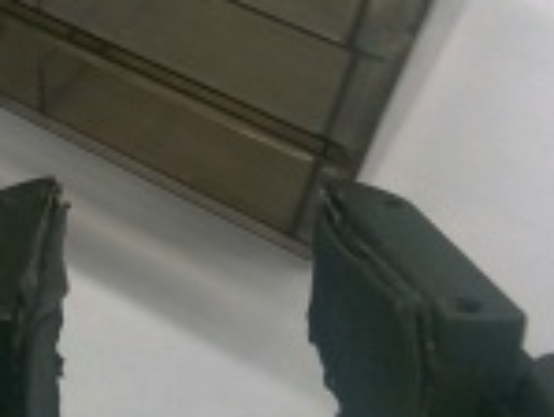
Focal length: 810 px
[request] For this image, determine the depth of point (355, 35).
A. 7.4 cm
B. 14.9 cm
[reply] B. 14.9 cm
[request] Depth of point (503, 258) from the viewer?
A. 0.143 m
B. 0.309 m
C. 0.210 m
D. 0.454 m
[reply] C. 0.210 m
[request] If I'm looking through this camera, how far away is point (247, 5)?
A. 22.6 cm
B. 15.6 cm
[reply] B. 15.6 cm
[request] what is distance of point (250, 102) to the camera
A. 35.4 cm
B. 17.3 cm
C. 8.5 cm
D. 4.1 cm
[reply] B. 17.3 cm
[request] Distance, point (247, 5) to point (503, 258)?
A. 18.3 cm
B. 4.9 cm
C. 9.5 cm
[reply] C. 9.5 cm
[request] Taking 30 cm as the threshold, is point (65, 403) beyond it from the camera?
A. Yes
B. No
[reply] B. No
